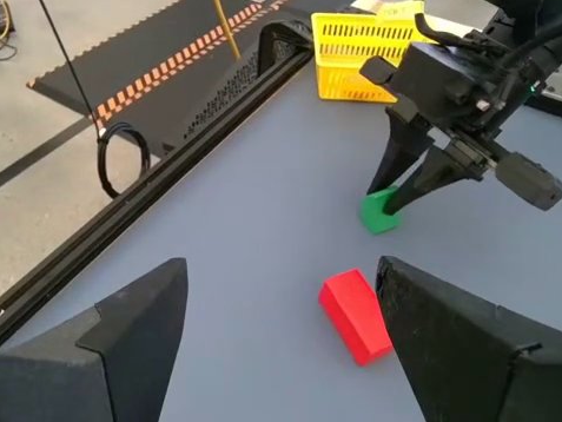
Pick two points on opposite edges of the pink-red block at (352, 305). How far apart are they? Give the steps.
Real size ≈ 6.2 cm
Edge pixels: (335, 276), (381, 356)
Size in pixels = √((381 − 335)² + (356 − 276)²) = 92 px
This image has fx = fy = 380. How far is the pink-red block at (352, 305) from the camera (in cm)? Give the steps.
Depth = focal length × real size / size in pixels = 380 × 6.2 / 92 = 25.6 cm
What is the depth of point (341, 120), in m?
0.447
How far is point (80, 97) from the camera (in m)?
1.848
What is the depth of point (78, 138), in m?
1.659
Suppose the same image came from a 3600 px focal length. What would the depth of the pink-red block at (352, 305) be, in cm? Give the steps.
Depth = focal length × real size / size in pixels = 3600 × 6.2 / 92 = 242.6 cm
